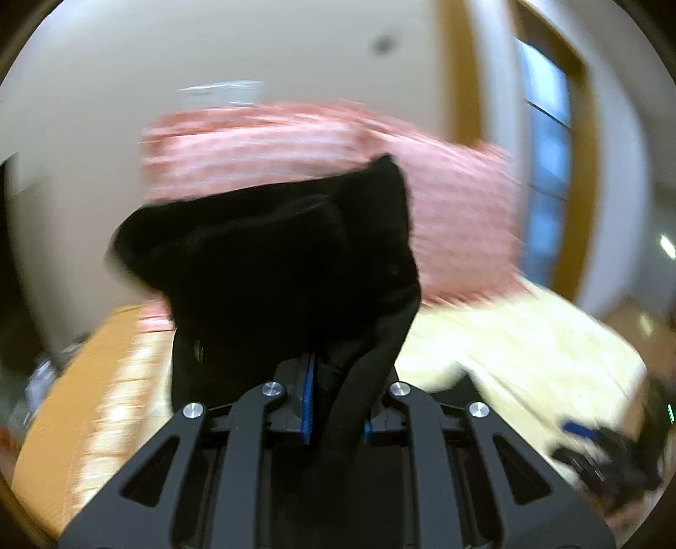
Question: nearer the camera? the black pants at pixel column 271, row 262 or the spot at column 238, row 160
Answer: black pants at pixel column 271, row 262

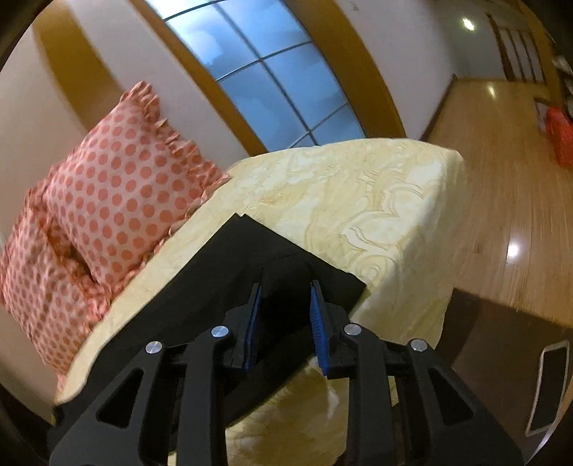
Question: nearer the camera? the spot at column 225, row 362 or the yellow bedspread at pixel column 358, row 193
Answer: spot at column 225, row 362

